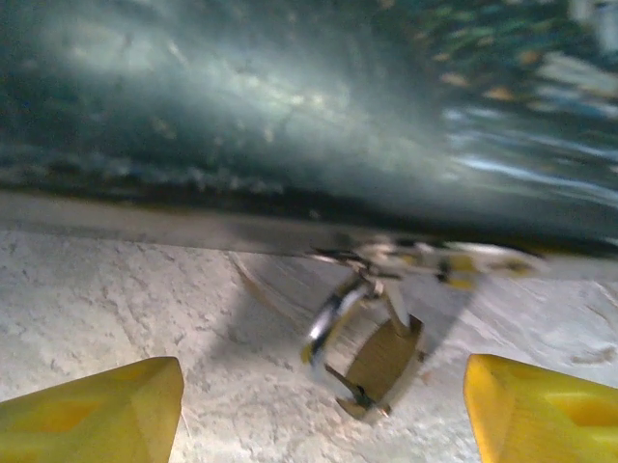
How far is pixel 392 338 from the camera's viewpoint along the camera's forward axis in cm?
10.3

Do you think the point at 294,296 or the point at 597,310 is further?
the point at 597,310

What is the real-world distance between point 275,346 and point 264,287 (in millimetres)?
18

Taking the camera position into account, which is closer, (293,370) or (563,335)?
(293,370)

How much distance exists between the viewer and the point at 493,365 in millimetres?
80

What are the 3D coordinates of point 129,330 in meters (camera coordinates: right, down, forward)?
(-0.050, 0.027, 0.101)

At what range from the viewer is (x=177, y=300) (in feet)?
0.35

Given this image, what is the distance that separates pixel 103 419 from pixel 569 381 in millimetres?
85

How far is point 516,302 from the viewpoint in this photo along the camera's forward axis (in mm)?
140

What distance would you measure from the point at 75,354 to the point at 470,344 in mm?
122

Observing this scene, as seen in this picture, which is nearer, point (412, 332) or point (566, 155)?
point (566, 155)

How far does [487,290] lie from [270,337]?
0.08m

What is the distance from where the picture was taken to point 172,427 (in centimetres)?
8.8

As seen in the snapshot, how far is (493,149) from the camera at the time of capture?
1.44 inches

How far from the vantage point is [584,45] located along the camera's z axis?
0.04 meters

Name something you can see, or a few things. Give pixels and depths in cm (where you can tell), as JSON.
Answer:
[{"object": "grey marble table", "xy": [116, 310], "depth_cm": 10.1}, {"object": "blue painted box", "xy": [290, 96]}, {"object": "tiny gold padlock", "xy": [381, 358], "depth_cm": 9.9}]

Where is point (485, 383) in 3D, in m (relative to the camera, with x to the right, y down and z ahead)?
(0.037, 0.032, 0.080)

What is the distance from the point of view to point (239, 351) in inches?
4.30
